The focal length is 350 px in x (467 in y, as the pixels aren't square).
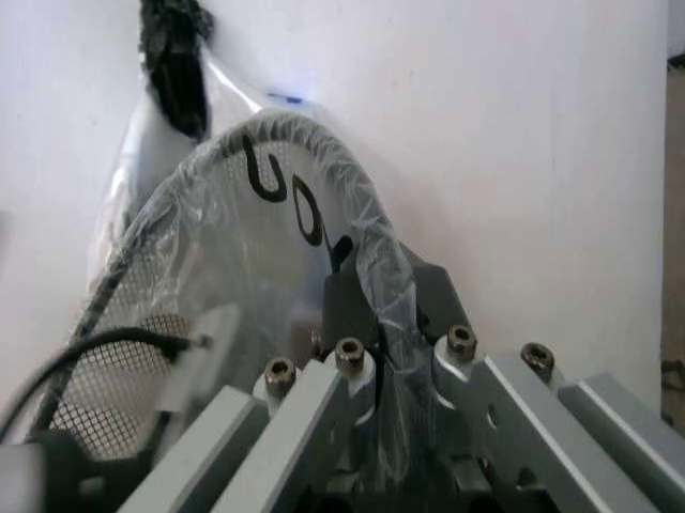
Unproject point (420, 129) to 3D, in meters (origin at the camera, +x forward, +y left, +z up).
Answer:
(0.396, -0.093, 0.111)

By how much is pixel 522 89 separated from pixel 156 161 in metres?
0.41

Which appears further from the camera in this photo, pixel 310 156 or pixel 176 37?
pixel 176 37

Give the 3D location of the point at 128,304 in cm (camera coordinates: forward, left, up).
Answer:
(19.5, 11.8, -1.9)

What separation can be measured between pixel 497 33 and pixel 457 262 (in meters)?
0.20

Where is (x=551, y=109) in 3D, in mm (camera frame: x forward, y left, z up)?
(385, -239, 126)

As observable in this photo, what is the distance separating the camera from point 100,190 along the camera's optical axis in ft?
1.41

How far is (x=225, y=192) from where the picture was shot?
0.17 m

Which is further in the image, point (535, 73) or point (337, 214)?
point (535, 73)

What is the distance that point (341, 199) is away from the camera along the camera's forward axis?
0.398 ft

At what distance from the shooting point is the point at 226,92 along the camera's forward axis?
0.36 m

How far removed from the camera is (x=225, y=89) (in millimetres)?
357

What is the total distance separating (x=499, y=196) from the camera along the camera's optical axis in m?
0.41

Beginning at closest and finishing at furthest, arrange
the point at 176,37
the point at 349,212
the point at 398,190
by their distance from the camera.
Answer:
1. the point at 349,212
2. the point at 176,37
3. the point at 398,190

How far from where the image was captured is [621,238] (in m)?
0.42

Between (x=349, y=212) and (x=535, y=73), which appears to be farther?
(x=535, y=73)

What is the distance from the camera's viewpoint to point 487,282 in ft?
1.44

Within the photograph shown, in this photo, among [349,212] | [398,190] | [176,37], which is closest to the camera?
[349,212]

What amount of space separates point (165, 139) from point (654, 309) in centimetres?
61.7

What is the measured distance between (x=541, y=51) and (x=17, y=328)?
0.72 meters

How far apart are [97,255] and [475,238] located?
0.42 metres

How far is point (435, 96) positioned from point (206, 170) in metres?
0.29

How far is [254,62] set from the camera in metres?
0.38
